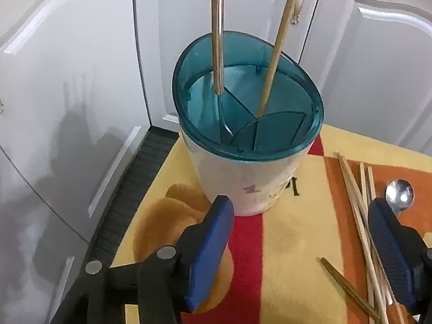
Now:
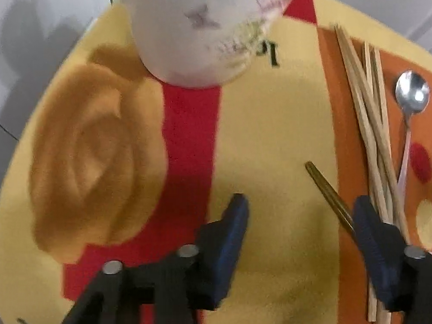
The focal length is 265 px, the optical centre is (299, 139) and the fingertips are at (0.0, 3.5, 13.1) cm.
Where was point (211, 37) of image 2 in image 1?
[256, 195]
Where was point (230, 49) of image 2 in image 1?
[267, 198]
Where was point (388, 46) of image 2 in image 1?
[380, 159]
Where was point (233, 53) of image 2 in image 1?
[269, 199]
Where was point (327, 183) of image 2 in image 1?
[336, 270]
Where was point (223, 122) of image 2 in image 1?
[265, 237]
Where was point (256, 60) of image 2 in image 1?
[283, 192]
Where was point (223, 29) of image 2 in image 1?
[263, 191]
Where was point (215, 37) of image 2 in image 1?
[258, 195]
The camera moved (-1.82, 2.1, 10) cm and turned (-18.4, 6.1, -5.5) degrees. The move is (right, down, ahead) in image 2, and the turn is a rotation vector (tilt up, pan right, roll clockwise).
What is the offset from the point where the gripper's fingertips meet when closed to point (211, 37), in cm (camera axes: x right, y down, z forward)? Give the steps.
Match in image 1: (256, 195)
Lens distortion: too large to triangulate
Depth ≈ 11.5 cm
Right of the camera ≈ -4.2 cm
Down from the camera ≈ -4.9 cm
From the fingertips = (right, down, depth) − fingertips = (-4.2, -4.9, 11.5) − (0.0, 3.5, 13.1) = (-4.2, -8.4, -1.6) cm
Would the fingertips close on that exact spot? no
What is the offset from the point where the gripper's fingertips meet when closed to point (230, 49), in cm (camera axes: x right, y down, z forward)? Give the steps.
Match in image 1: (267, 198)
Lens distortion: too large to triangulate
Depth ≈ 13.3 cm
Right of the camera ≈ -3.7 cm
Down from the camera ≈ -4.8 cm
From the fingertips = (right, down, depth) − fingertips = (-3.7, -4.8, 13.3) − (0.0, 3.5, 13.1) = (-3.7, -8.3, 0.2) cm
Would the fingertips close on that exact spot? no
